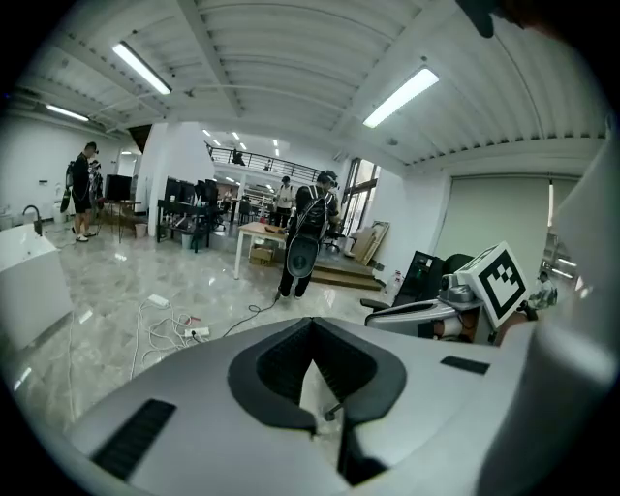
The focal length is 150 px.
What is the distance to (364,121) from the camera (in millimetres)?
1562

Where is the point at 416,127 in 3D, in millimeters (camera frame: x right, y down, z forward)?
(1673, -1877, 1613)

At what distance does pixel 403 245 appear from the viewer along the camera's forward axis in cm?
286.3

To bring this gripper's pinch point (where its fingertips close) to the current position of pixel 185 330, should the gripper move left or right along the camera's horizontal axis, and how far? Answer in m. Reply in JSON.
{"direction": "left", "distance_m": 1.018}

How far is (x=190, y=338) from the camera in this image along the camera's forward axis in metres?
0.85

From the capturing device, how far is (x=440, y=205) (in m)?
2.09

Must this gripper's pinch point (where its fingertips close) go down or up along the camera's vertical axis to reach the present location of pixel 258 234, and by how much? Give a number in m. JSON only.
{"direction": "up", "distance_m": 0.208}

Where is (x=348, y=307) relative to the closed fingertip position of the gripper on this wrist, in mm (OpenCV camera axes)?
(564, 852, 1930)

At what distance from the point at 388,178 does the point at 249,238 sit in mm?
4028

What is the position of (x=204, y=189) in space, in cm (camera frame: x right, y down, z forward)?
(-238.4, -130.6, 280.6)

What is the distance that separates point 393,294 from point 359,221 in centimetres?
365.2

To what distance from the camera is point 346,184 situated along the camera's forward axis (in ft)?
21.22

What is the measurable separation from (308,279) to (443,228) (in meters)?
2.59

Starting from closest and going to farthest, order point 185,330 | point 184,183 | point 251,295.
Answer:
1. point 185,330
2. point 251,295
3. point 184,183

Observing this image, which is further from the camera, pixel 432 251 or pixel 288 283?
pixel 432 251

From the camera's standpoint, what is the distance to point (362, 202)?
17.690 ft

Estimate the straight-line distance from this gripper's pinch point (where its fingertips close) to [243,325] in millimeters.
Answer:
1475

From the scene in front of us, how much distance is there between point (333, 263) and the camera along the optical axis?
319.1cm

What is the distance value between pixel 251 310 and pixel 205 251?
1923mm

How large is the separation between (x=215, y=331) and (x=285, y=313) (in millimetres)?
773

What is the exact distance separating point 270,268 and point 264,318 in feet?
4.43

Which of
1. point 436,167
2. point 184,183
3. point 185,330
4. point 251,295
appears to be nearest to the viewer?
point 185,330

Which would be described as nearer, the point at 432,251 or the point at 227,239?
the point at 432,251

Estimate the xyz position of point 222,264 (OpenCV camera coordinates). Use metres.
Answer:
(-1.483, 0.314, 2.273)

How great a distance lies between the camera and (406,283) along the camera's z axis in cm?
203.1

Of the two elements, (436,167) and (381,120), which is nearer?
(381,120)

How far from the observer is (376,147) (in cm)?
268.1
